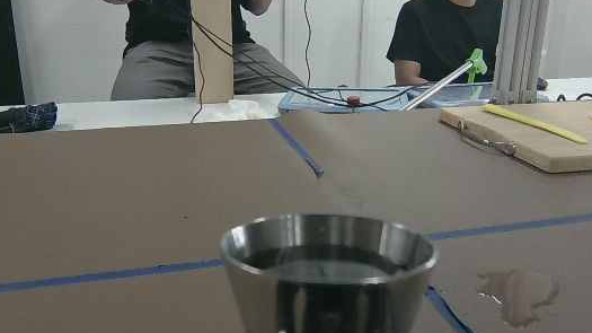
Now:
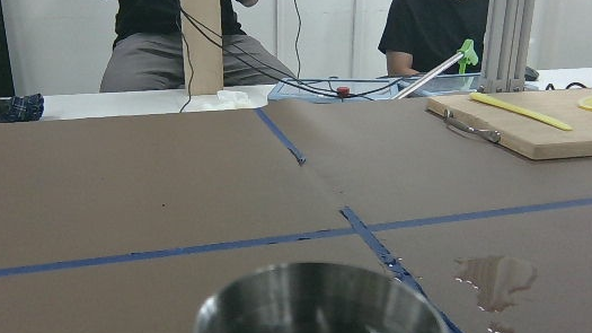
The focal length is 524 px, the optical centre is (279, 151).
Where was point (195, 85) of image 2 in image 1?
[206, 93]
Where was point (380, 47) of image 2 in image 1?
[388, 56]
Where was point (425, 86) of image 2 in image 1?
[435, 95]
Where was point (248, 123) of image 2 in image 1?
[263, 134]
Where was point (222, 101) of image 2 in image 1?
[234, 110]
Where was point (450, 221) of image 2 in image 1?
[470, 235]
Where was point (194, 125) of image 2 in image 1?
[210, 136]
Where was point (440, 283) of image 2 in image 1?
[464, 298]
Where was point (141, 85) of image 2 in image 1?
[152, 93]
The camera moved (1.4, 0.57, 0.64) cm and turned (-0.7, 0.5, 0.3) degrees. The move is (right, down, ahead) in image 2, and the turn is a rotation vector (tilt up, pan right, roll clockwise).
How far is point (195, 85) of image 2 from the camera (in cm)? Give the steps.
Match in image 1: (206, 93)
Lens distortion: small
Corrected for the turn = (206, 93) rotated by (0.7, -0.5, -0.3) degrees = (201, 87)
Disparity in x = 201 - 195 = 6 px, too small to triangulate
Estimated depth ≈ 133.3 cm
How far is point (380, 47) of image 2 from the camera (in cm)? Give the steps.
Match in image 1: (388, 56)
Lens distortion: small
Corrected for the turn = (388, 56) rotated by (0.7, -0.5, -0.3) degrees = (383, 49)
Disparity in x = 383 - 380 = 3 px, too small to triangulate
Estimated depth ≈ 198.0 cm
